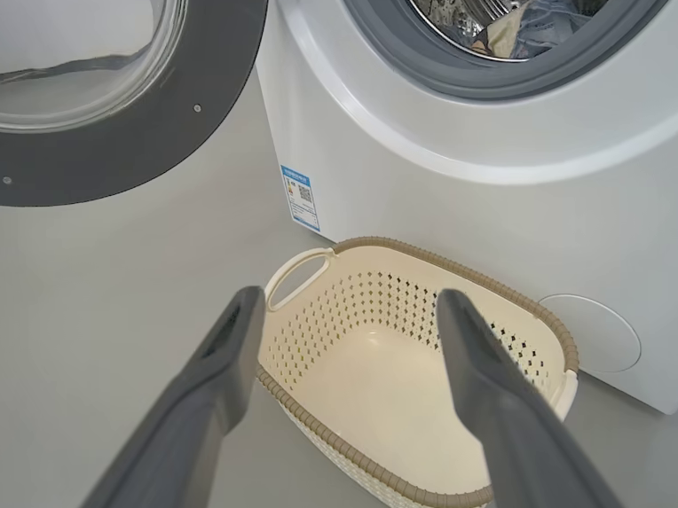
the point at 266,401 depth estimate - 0.534 metres
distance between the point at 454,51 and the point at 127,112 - 0.352 metres
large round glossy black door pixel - 36,167
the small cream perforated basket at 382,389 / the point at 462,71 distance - 0.369 metres
